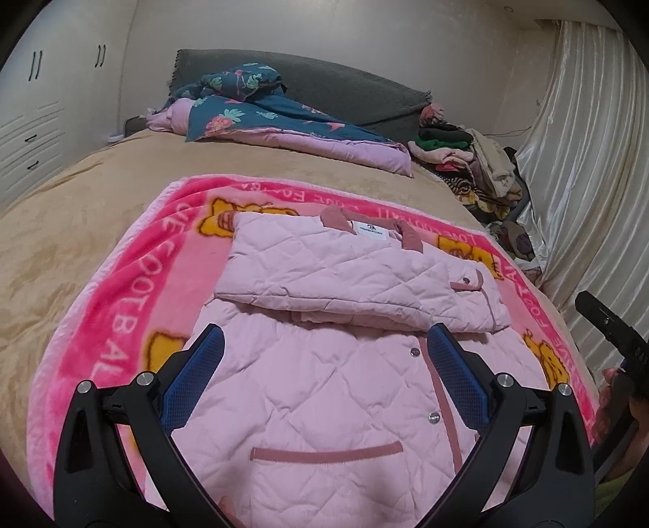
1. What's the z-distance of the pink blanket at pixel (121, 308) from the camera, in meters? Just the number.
0.253
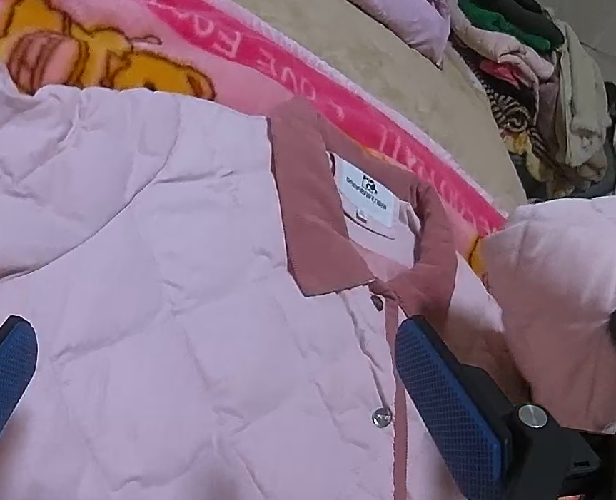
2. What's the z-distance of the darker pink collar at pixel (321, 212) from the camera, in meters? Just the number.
0.336
